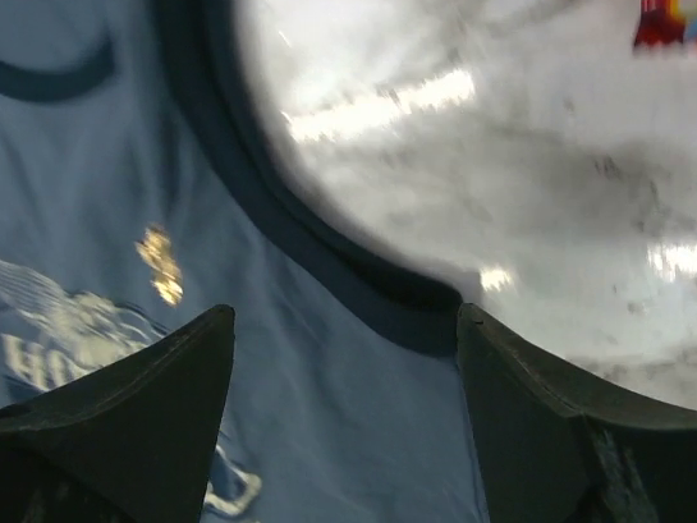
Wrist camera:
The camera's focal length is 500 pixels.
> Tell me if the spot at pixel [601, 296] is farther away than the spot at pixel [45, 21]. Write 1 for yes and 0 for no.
0
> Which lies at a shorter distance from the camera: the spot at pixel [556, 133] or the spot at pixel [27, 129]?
spot at pixel [556, 133]
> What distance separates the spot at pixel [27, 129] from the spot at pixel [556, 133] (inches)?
9.8
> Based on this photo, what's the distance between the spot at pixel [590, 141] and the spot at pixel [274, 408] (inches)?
7.4
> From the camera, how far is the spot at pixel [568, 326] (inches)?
6.9
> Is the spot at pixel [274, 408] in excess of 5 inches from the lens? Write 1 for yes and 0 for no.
1
